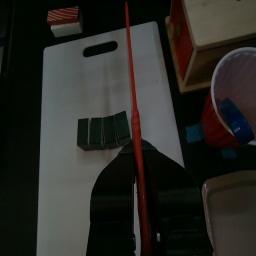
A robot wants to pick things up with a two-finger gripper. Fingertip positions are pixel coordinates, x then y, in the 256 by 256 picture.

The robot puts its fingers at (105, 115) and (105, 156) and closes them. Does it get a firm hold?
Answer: Yes

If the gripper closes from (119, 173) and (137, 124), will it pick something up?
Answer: No

